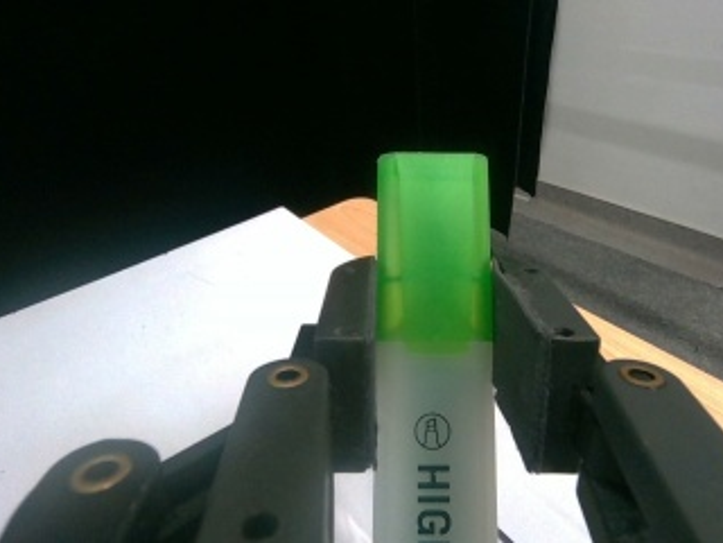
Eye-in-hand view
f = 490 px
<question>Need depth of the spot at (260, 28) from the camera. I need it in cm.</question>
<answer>Looks like 76.7 cm.</answer>
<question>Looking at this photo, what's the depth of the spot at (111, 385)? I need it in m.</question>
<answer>Estimated at 0.326 m.</answer>
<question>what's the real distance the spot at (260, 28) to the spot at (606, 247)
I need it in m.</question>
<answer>Looks like 1.235 m.</answer>
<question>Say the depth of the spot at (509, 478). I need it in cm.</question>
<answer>Estimated at 24.2 cm.</answer>
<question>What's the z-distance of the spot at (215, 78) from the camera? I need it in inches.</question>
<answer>The spot at (215, 78) sits about 29.4 in away.</answer>
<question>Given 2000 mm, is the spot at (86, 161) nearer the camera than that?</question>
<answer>Yes.</answer>
